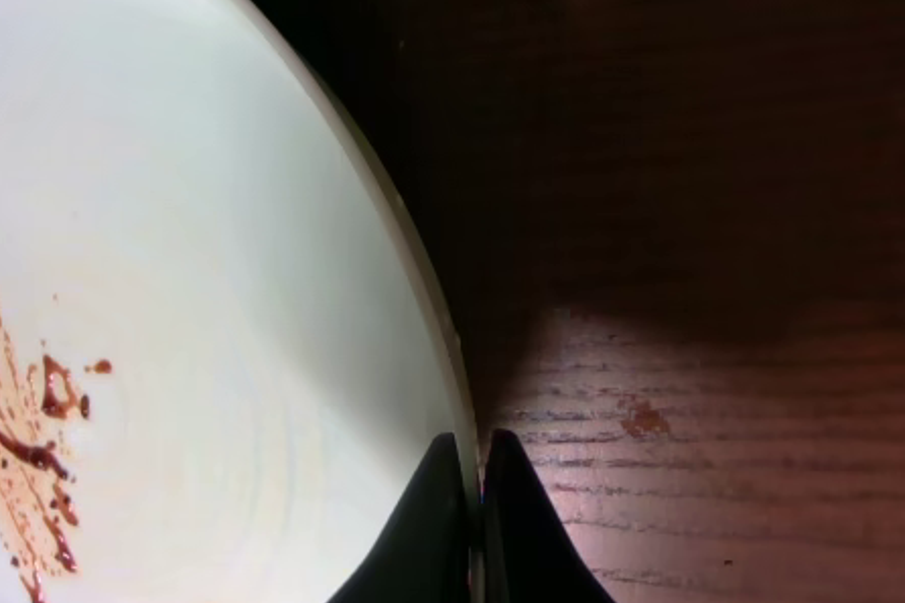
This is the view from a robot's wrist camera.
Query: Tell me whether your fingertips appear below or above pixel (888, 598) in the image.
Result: Above.
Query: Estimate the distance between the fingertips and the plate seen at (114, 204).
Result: 7.7 centimetres.
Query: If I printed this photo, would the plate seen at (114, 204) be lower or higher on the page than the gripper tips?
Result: Higher.
